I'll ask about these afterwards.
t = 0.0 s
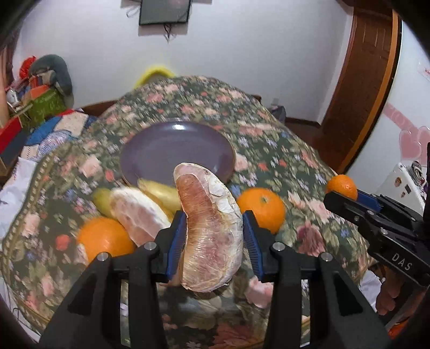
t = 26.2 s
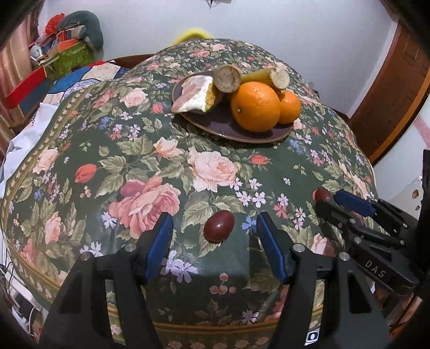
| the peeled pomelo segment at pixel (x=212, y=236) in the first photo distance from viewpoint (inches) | 4 |
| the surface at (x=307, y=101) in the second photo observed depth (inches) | 12 |
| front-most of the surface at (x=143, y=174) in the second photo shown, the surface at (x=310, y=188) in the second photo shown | surface at (x=143, y=174) in the second photo shown |
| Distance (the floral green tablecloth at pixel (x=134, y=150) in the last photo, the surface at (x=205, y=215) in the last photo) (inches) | 4 |
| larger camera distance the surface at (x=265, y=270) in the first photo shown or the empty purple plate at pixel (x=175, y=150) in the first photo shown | empty purple plate at pixel (x=175, y=150) in the first photo shown |
